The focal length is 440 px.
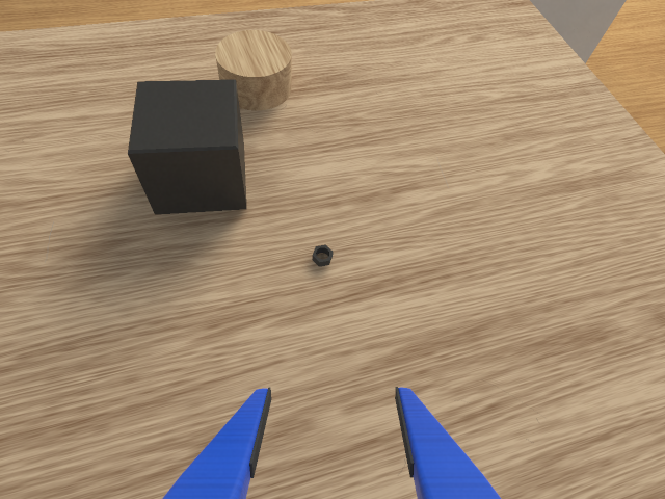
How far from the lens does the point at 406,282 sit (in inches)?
9.03

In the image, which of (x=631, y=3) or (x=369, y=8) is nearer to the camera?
(x=369, y=8)

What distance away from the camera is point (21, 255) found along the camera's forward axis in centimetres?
22.0

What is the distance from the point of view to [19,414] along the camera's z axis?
0.599 ft

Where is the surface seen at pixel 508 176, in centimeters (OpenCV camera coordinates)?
(10.9, -4.5, 27.4)

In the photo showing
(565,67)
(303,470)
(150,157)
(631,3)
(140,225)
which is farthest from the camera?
(631,3)

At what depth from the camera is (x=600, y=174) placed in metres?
0.28

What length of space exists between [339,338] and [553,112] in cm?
22.7

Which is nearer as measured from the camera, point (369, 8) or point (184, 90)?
point (184, 90)

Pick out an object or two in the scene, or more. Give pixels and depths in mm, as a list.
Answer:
- cylinder (257, 68): 269 mm
- block (189, 146): 202 mm
- nut (324, 251): 233 mm

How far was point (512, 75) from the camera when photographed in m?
0.33

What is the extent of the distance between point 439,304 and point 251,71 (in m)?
0.17

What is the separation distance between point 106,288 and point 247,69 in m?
0.15

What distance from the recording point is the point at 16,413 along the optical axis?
0.600 feet

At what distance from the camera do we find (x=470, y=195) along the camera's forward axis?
0.26 metres

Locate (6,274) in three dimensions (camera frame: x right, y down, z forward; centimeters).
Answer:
(-15.8, 1.2, 21.4)

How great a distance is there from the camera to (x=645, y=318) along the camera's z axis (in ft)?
0.75

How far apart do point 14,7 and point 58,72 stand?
201.6cm
